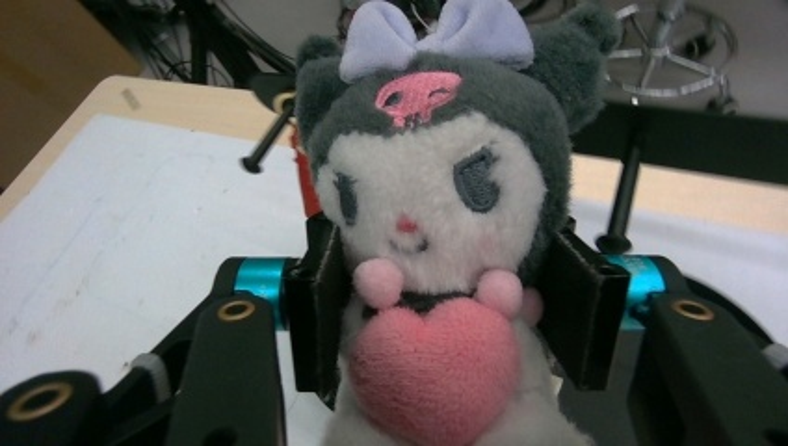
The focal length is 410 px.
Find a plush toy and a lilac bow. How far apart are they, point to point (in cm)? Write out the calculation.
Plush toy: pixel (441, 116), depth ≈ 6.9 cm
Lilac bow: pixel (482, 32), depth ≈ 7.8 cm
Difference in the image plane ≈ 2.1 cm
Depth difference = 7.8 - 6.9 = 0.9 cm
Total distance = sqrt(difference in the image plane^2 + depth difference^2) = sqrt(2.1^2 + 0.9^2) = 2.3 cm
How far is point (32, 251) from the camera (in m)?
0.452
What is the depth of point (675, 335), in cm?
6.1
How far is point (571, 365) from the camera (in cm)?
7.9
